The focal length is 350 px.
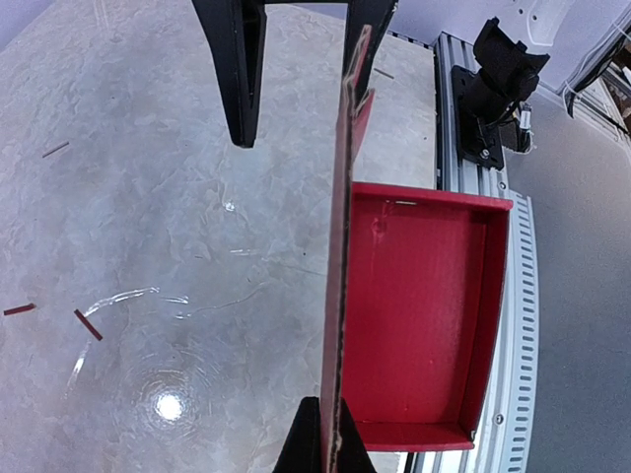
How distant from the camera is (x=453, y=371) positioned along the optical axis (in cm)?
16.2

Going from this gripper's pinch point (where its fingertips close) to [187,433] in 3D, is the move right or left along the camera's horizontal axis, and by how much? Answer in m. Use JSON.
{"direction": "left", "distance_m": 0.102}

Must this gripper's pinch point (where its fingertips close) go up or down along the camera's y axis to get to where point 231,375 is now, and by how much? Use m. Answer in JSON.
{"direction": "down", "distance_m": 0.060}

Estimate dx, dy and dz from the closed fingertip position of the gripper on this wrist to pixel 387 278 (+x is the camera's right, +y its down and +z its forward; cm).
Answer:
(3.3, -3.1, 6.9)

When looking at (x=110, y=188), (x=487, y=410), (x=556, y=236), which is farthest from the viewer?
(x=556, y=236)

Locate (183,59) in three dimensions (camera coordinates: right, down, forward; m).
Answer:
(-0.172, -0.230, 0.389)

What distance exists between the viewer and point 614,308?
364mm

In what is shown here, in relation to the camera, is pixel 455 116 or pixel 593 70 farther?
pixel 593 70

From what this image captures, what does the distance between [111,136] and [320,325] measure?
0.294m

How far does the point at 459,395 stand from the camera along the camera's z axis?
0.532ft

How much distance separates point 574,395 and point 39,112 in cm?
73.1

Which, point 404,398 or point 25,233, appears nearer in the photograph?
point 404,398

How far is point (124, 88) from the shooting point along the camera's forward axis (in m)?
0.354

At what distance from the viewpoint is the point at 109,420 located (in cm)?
22.0

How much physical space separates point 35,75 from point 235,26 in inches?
18.67

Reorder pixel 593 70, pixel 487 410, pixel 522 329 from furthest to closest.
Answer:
pixel 593 70, pixel 522 329, pixel 487 410

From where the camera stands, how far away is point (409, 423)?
163mm

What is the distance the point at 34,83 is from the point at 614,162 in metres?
1.017

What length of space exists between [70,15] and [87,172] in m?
0.376

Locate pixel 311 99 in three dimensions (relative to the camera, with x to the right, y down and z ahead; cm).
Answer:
(-0.7, -16.6, 39.7)

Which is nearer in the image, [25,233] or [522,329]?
[25,233]

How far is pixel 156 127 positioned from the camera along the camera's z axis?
339mm

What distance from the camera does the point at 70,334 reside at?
239mm

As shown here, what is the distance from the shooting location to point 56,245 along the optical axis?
0.266m

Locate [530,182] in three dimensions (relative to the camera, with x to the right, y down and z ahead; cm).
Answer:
(29.7, -7.5, 41.6)

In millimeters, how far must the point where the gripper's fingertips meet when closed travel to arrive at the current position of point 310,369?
188

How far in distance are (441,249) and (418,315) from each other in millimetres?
34
